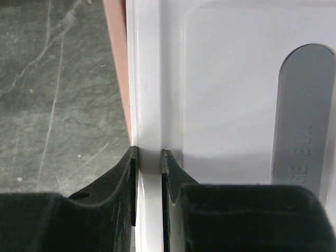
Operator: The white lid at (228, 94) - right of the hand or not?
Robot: Yes
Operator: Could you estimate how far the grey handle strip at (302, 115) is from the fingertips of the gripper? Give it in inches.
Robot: 4.1 inches
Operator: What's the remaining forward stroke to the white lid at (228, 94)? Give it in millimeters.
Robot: 30 millimeters
